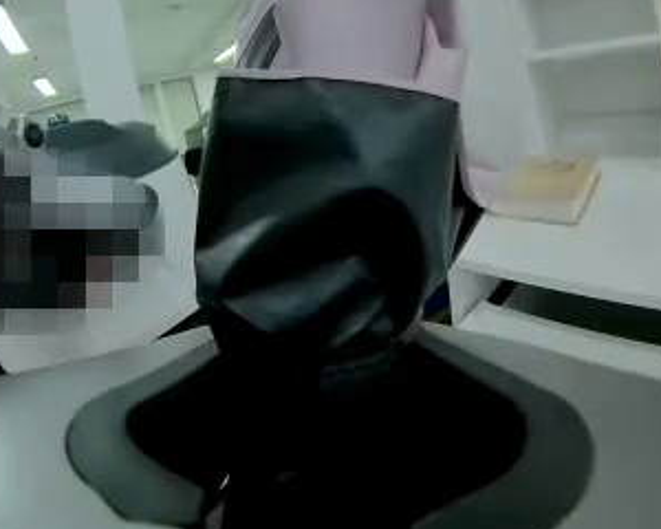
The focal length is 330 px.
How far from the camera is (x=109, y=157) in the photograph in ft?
1.796

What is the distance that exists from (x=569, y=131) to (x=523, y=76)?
0.909ft

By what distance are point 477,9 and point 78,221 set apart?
1.109m

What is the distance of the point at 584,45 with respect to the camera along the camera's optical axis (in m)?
0.455

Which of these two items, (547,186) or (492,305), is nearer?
(547,186)

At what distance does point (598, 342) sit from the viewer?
428 millimetres

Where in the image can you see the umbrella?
(327,184)

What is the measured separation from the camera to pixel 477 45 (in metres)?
0.817

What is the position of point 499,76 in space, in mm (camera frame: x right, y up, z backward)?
(520, 532, -821)

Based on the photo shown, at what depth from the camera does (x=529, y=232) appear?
1.588ft

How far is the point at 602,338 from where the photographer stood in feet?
1.404

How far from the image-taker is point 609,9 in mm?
493

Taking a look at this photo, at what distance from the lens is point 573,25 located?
0.573 metres

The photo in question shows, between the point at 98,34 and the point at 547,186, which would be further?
the point at 98,34

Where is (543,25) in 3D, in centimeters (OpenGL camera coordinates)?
(55.8, 56.1, -60.9)

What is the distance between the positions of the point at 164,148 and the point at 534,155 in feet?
2.743

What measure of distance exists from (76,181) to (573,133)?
1023 mm
